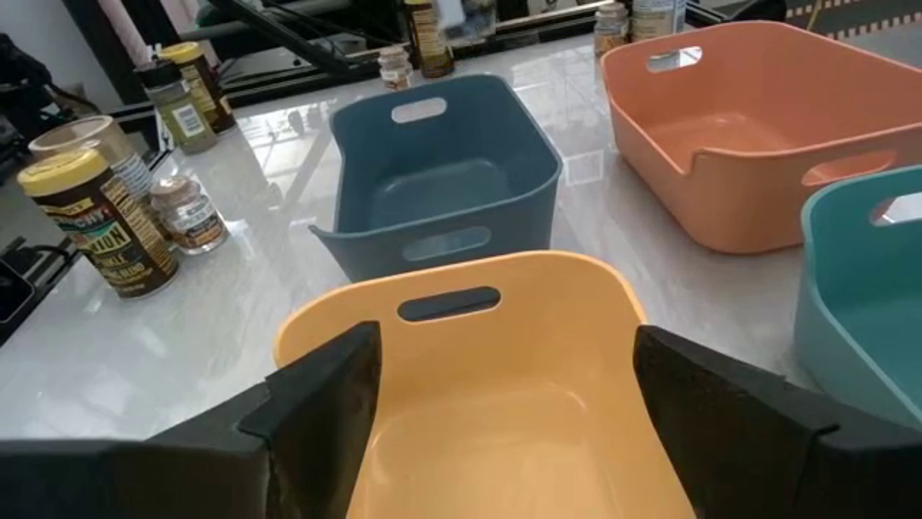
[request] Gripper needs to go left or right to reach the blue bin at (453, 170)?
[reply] Left
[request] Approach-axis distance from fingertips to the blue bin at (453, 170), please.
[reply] 334 mm
